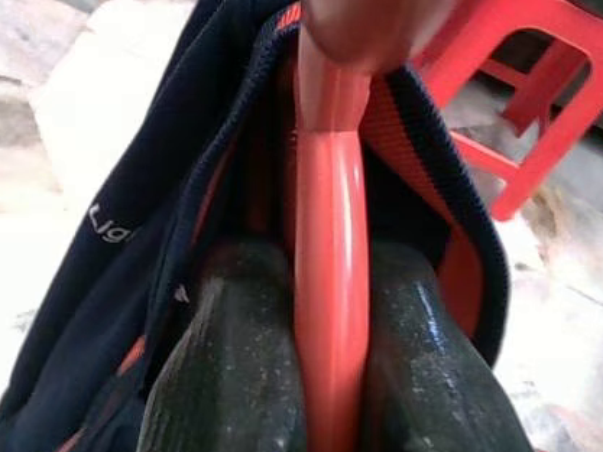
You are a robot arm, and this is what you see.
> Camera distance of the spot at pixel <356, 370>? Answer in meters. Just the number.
0.065
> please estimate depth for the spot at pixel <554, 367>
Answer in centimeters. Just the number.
111.1
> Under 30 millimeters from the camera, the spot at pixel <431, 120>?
no
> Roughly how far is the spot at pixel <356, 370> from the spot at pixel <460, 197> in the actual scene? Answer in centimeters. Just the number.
3.6
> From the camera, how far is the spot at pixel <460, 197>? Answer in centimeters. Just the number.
8.9
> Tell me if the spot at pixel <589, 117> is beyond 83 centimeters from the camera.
yes
